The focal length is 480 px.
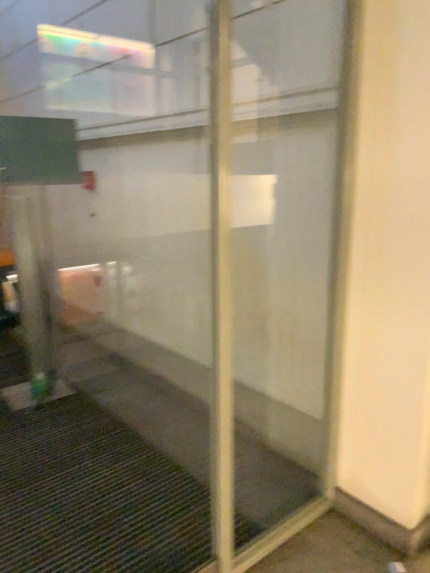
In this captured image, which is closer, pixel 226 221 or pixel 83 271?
pixel 226 221

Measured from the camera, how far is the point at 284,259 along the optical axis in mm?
2414

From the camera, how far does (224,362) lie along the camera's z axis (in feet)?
5.10

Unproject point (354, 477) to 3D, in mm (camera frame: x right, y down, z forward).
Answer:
(613, 862, 2092)

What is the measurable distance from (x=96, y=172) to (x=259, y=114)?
6.35ft

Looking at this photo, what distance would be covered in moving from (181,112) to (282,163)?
2.80ft

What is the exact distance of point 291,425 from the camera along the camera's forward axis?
255cm

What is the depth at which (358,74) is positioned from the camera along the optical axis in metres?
1.76

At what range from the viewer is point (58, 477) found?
238 cm

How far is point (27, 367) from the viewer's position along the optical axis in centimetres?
373

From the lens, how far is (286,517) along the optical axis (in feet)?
6.67

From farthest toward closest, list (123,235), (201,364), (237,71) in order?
(123,235)
(201,364)
(237,71)

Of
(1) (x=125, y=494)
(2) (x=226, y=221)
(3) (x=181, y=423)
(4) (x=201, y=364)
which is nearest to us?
(2) (x=226, y=221)

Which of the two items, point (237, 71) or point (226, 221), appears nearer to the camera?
point (226, 221)

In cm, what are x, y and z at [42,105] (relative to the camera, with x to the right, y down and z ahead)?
(-160, -163, 444)

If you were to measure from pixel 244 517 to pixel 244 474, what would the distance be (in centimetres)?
32

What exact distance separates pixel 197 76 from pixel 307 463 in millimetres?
2200

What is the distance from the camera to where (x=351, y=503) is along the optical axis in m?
2.09

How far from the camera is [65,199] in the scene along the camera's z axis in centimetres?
441

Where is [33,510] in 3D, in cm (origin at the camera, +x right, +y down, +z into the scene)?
(-82, 104, 216)

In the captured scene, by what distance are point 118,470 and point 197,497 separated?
0.46m

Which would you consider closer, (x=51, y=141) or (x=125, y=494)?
(x=125, y=494)

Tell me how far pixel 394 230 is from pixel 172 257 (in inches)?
66.9
